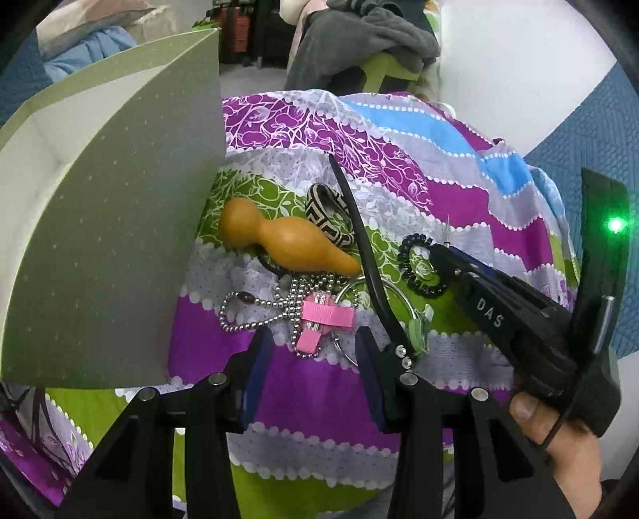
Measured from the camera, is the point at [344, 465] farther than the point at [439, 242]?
nope
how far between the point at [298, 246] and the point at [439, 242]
approx. 13.5 cm
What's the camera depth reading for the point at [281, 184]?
approx. 17.1 cm
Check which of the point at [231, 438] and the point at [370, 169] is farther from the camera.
the point at [370, 169]
